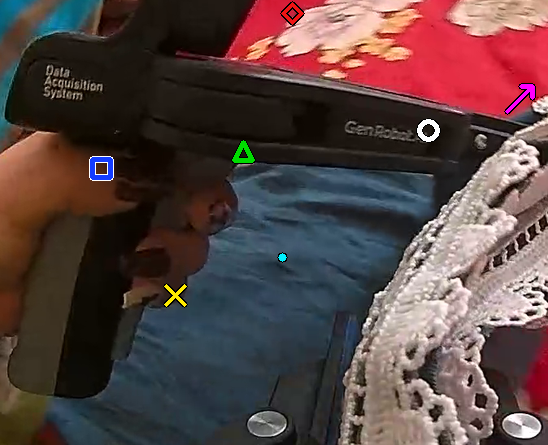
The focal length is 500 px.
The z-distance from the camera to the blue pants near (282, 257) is 25.7 centimeters.
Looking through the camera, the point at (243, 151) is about 10.8 centimeters away.
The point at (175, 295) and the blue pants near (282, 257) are 10.2 centimeters apart.
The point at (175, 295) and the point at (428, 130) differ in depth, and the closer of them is the point at (428, 130).
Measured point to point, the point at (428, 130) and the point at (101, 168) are 8.4 centimeters apart.
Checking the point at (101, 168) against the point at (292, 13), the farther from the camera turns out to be the point at (292, 13).
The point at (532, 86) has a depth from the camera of 29.7 centimeters.
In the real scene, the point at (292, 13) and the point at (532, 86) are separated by 35.6 centimeters, point to point.
